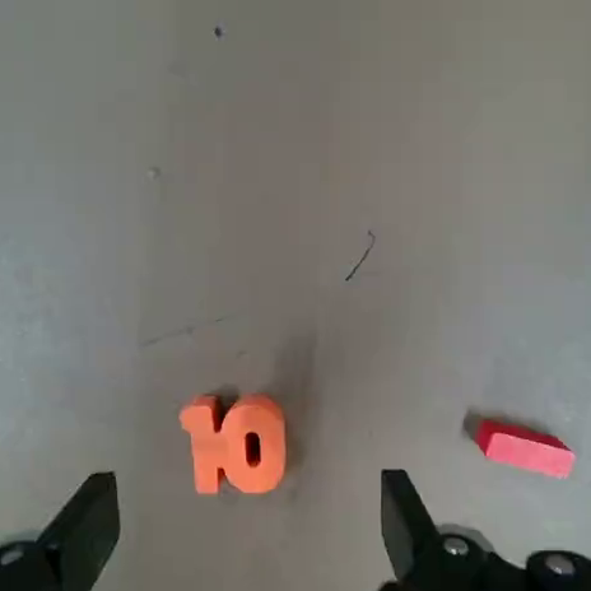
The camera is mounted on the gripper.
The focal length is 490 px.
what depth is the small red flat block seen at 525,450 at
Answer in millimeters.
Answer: About 183 mm from the camera.
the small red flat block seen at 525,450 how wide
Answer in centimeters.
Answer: Just about 1.6 cm.
